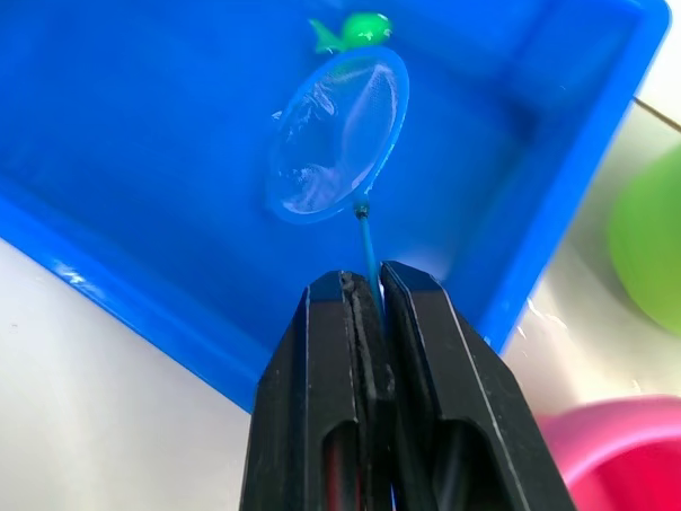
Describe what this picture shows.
A black gripper holds a small blue net over a blue tray with a green toy fish in it, and parts of a green object and a pink container show at the right.
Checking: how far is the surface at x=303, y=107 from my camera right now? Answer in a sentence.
The z-distance from the camera to the surface at x=303, y=107 is 18.0 centimeters.
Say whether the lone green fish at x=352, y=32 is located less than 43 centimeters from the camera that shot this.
yes
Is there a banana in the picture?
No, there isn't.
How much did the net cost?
The photo can't tell me that.
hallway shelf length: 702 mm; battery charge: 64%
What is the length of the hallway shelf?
The hallway shelf is 702 mm long.
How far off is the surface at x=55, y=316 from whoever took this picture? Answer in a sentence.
Seen from the camera, the surface at x=55, y=316 lies at a depth of 17.1 centimeters.
